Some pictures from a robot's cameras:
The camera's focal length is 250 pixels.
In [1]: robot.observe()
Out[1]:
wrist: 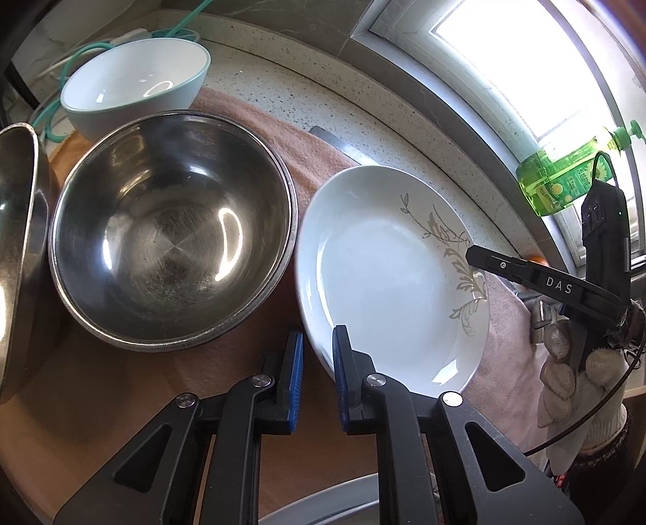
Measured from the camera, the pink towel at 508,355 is 22.8 centimetres away.
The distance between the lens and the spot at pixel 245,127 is 10.3 centimetres.
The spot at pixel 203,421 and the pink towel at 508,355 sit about 32.5 centimetres from each other.
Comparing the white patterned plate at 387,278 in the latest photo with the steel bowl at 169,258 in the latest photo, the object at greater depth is the white patterned plate.
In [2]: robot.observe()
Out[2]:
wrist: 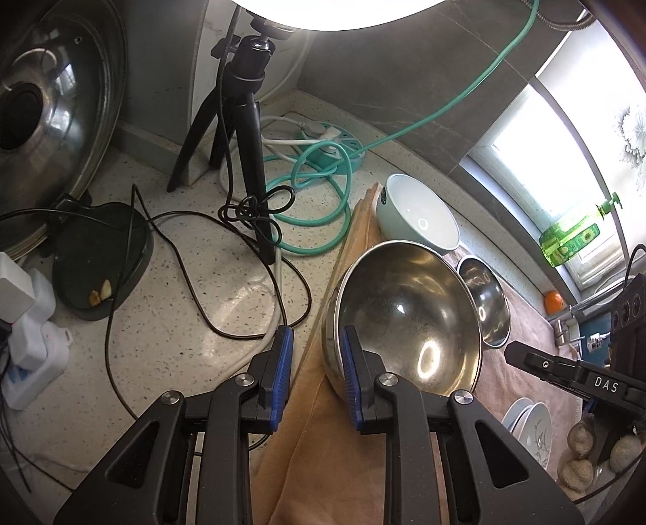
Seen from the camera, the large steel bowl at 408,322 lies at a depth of 19.7 centimetres.
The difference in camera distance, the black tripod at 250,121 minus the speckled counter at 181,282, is -6.2 centimetres.
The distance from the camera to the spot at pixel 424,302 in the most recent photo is 20.5 centimetres.
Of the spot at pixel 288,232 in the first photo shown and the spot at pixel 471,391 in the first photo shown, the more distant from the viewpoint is the spot at pixel 471,391 in the first photo shown.
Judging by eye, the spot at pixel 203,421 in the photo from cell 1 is 6.2 centimetres from the camera.
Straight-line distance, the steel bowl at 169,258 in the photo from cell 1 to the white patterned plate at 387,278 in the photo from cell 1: 14.6 centimetres.
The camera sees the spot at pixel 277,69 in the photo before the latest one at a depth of 26.2 centimetres.
